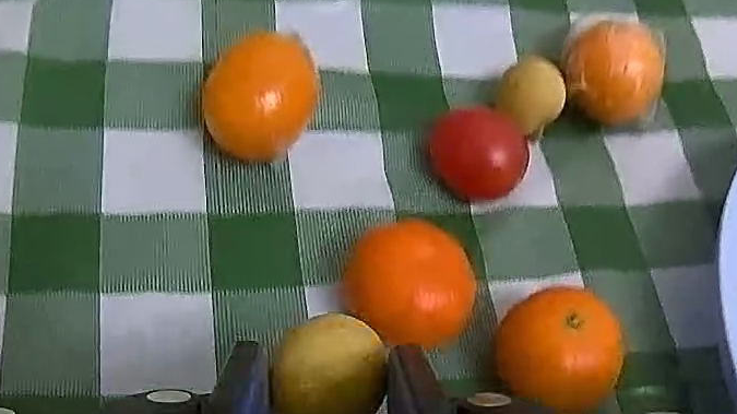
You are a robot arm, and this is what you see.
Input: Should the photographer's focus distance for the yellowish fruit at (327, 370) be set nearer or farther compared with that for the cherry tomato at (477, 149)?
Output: Nearer.
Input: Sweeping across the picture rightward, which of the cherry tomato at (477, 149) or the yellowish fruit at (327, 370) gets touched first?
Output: The yellowish fruit.
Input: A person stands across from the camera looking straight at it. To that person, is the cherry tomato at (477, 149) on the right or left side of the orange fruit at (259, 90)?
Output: Left.
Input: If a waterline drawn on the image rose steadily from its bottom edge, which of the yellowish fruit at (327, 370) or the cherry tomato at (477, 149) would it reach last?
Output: The cherry tomato.
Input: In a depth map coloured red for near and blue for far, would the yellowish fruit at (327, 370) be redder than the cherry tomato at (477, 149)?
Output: Yes.
